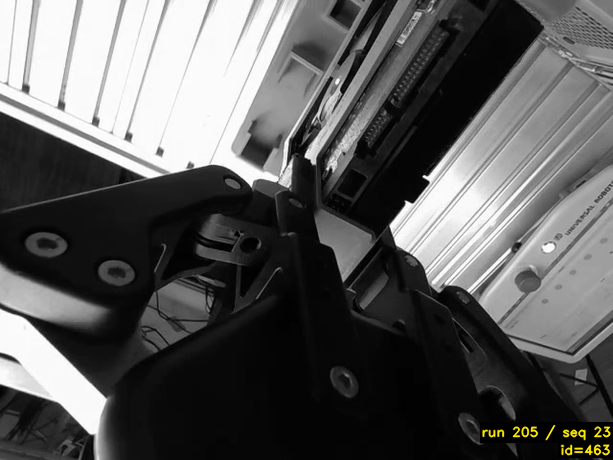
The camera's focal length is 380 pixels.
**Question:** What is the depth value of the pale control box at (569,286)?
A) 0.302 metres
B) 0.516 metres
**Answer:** B)

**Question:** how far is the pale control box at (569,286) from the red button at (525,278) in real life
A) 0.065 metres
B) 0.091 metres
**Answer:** B)

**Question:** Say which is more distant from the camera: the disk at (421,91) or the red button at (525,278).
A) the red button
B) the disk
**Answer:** A)

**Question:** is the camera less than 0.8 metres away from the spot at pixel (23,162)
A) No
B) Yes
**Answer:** A)

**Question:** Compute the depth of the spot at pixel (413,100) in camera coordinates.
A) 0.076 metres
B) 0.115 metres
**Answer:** B)

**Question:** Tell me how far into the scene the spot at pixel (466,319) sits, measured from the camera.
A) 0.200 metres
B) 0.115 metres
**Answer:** B)

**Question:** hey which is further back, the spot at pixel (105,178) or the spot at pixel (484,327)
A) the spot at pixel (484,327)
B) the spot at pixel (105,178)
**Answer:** B)

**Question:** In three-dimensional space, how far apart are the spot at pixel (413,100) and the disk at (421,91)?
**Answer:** 0.003 metres

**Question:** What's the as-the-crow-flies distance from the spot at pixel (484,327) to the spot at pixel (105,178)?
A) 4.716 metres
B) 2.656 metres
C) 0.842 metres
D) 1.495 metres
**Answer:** D)

